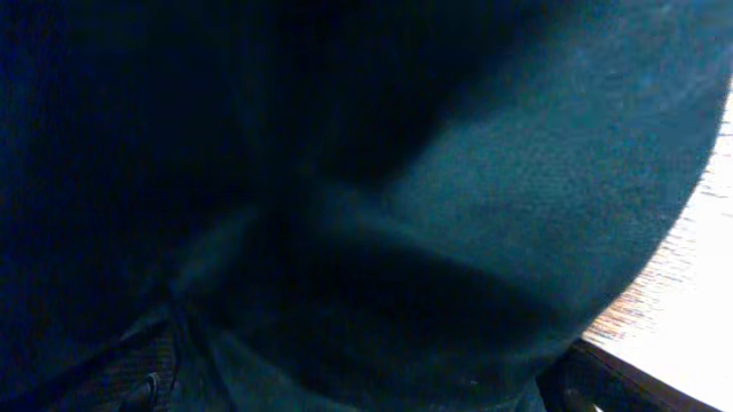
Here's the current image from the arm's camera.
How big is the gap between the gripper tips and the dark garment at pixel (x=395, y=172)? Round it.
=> 4 cm.
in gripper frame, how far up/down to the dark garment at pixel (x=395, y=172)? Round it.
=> Up: 4 cm.
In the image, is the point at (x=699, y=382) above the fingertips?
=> No.
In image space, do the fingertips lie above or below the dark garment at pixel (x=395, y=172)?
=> Below.
